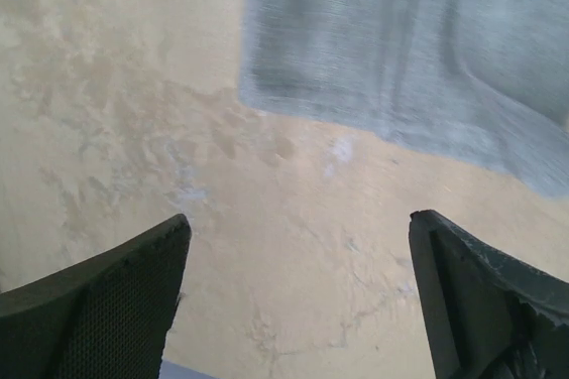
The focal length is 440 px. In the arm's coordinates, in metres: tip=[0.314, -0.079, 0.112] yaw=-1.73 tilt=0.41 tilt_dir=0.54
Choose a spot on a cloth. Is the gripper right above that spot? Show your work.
Cloth: pixel (428, 5)
Where the gripper would land: (365, 103)
Offset right in the image ≈ 0.027 m
Offset up in the image ≈ 0.053 m
Image right, in the arm's axes = (cos(yaw), sin(yaw)) = (cos(-1.73), sin(-1.73)) = (-0.159, -0.987)
Image up, in the arm's axes = (-sin(yaw), cos(yaw)) = (0.987, -0.159)
Move = offset right × image right + offset up × image up = 0.027 × (-0.159, -0.987) + 0.053 × (0.987, -0.159) = (0.048, -0.035) m
Goal = tip + move = (0.314, -0.079) + (0.048, -0.035) = (0.362, -0.114) m
Distance to move = √(0.048² + (-0.035)²) = 0.059 m
Lined up (within 0.02 m)? 0.059 ≥ 0.02, so no
